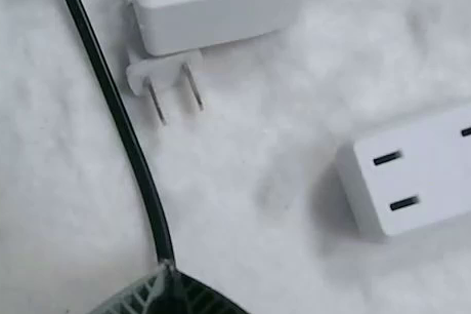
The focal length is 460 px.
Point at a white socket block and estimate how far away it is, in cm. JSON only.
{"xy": [405, 185], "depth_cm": 12.5}
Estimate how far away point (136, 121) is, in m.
0.153
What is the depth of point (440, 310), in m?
0.125
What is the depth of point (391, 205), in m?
0.126
